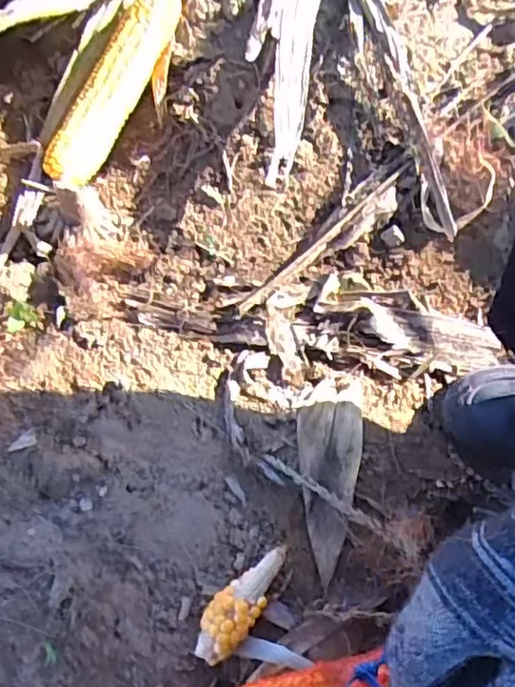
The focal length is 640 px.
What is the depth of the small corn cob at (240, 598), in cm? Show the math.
Edge pixels: (281, 545), (209, 665)
True size ≈ 11.2 cm
Size in the image = sqrt((281 - 209)^2 + (665 - 545)^2) = 140 px
Distance = focal length * true size / size in the image = 640 * 11.2 / 140 = 51.2 cm
